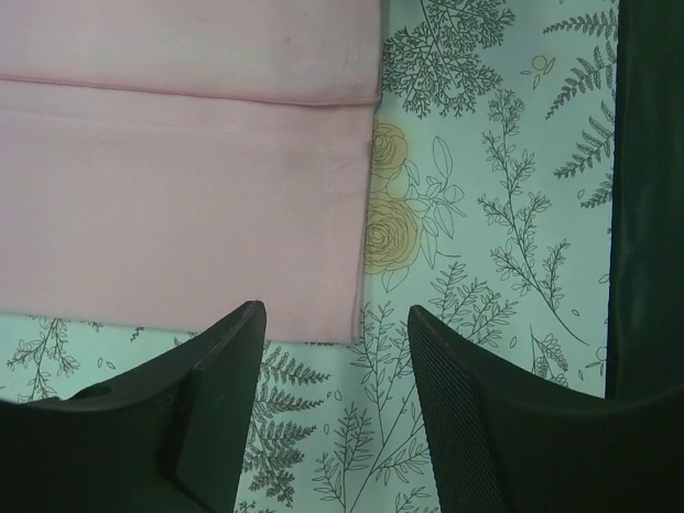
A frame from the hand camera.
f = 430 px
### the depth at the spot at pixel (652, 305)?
approx. 8.3 in

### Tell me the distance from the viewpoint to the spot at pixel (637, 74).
approx. 8.4 in

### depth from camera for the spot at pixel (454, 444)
approx. 3.5 in

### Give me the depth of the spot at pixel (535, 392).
approx. 3.0 in

